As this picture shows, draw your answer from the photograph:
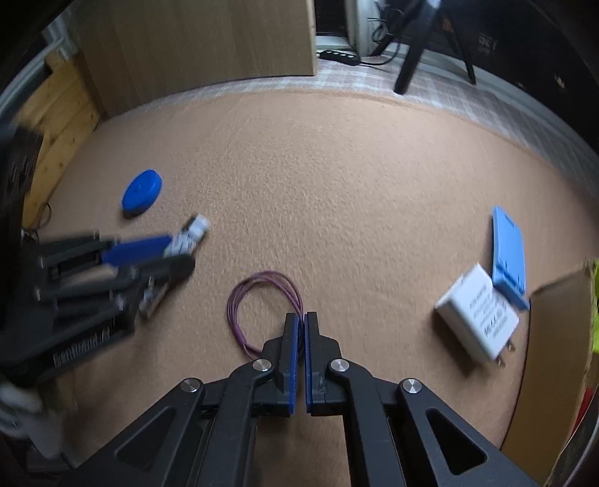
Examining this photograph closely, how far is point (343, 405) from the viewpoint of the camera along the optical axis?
0.07 metres

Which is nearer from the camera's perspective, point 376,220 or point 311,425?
point 311,425

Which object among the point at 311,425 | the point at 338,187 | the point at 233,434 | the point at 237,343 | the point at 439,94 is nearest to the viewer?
the point at 233,434

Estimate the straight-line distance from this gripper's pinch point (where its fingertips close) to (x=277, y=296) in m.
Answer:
0.02

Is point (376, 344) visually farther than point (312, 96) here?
No

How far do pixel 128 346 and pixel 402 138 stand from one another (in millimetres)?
292

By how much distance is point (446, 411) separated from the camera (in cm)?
4.9

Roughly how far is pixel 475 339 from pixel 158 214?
25.3 centimetres

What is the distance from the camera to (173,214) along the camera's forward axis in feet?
0.58

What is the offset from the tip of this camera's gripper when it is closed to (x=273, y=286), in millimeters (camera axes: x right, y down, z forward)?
(-18, -19, 11)

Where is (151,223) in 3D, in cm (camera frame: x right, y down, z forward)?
(-13.6, -3.2, 17.8)

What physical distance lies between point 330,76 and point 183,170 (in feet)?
0.72

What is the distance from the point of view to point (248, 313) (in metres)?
0.14

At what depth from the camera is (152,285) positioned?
0.368 ft

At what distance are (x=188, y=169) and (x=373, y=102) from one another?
20.1 centimetres

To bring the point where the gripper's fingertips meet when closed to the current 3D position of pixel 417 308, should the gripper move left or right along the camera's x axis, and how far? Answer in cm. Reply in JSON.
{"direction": "right", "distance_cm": 6.8}

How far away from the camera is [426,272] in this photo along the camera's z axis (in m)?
0.13

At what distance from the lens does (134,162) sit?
0.745 feet

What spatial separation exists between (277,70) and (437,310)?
1.098 ft

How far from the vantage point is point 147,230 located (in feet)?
0.58

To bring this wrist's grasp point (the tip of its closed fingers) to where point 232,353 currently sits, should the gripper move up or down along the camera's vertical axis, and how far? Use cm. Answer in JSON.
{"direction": "down", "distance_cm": 2.1}

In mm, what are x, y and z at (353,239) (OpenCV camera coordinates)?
(33, -12, 143)

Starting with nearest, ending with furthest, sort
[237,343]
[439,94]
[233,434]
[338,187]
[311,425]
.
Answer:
1. [233,434]
2. [311,425]
3. [237,343]
4. [338,187]
5. [439,94]

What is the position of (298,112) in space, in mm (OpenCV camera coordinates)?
(-1, -148, 201)

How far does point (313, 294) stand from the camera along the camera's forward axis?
134mm

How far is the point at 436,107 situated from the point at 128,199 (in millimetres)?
346
